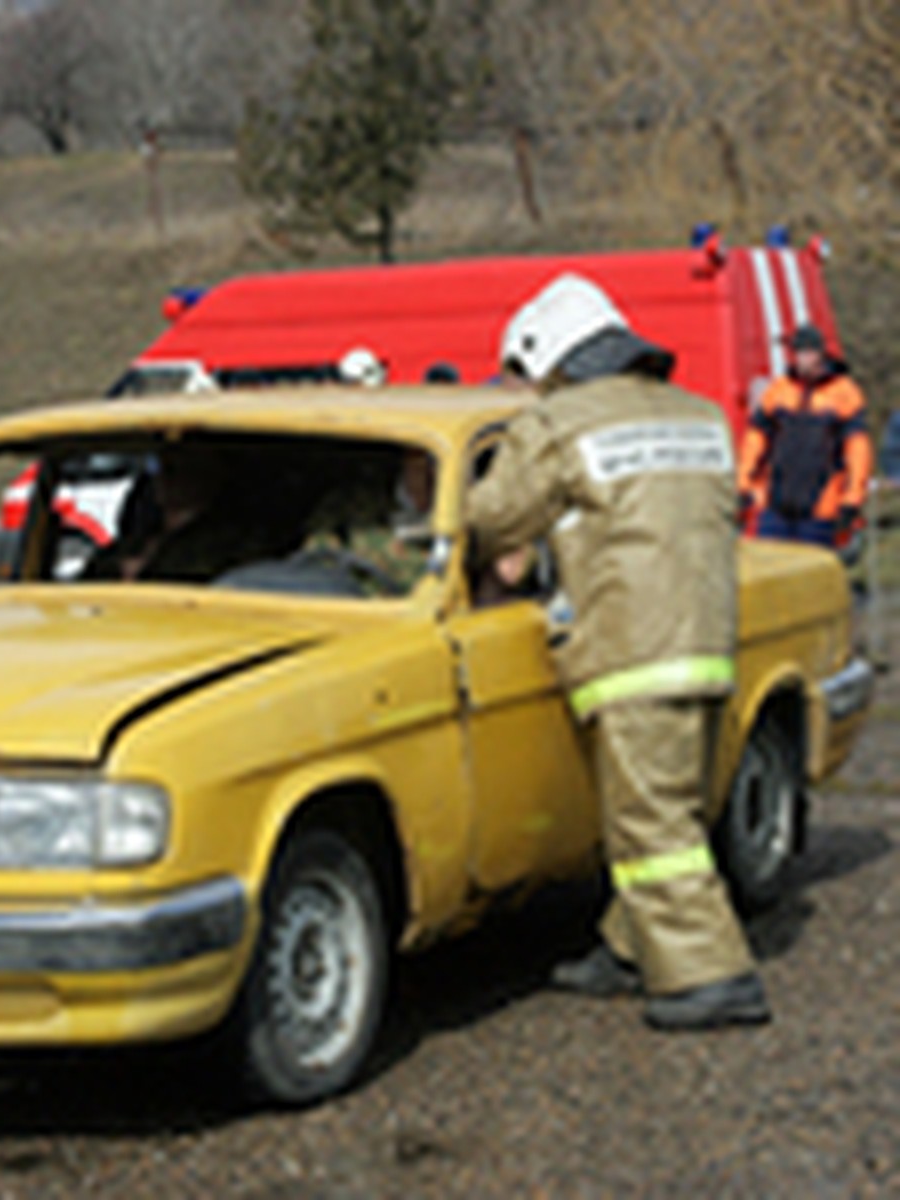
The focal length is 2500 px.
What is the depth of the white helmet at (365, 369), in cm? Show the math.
Endpoints: (336, 367), (386, 367)
True span ≈ 24.5 cm
Span in pixels = 386 - 336 = 50 px
Distance = focal length × true span / span in pixels = 2500 × 24.5 / 50 = 1225.0 cm
